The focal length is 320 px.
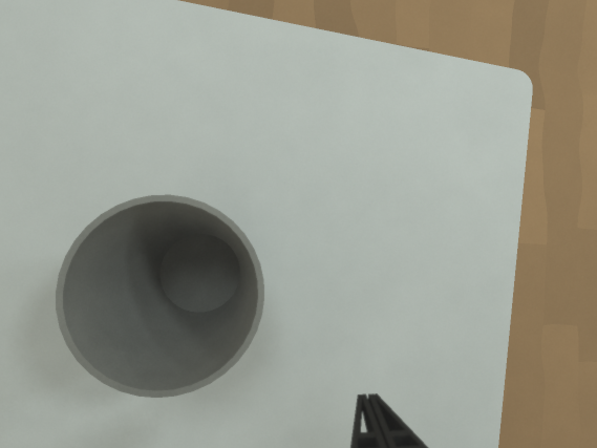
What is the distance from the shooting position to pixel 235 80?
0.821ft

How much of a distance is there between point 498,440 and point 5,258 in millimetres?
401

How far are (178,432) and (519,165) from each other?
0.344 metres

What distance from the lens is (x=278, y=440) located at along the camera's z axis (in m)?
0.242

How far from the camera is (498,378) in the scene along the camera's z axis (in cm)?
26.6

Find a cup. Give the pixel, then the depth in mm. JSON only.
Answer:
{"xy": [160, 296], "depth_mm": 224}

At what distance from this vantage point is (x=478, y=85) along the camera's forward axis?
27.6 cm

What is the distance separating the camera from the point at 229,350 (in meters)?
0.156

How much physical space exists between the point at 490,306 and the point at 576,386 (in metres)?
0.103

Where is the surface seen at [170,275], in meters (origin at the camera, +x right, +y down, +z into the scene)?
(-0.094, 0.037, 0.234)

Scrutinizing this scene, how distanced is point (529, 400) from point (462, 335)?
0.264 feet

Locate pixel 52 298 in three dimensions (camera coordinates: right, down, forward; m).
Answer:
(-0.175, 0.053, 0.227)

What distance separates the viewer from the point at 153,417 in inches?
9.13

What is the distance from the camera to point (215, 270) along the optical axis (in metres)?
0.238

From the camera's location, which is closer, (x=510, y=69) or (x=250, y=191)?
(x=250, y=191)

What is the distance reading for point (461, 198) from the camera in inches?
10.60
